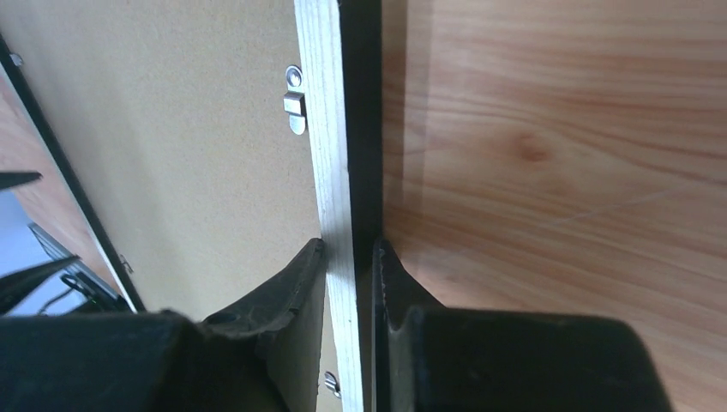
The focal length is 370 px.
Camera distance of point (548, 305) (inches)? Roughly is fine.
5 in

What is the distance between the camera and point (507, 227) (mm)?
116 mm

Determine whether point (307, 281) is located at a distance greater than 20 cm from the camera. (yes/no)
No

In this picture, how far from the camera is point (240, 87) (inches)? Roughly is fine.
6 in

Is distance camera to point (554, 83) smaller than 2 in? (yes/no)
No

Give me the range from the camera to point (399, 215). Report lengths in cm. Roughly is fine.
14 cm

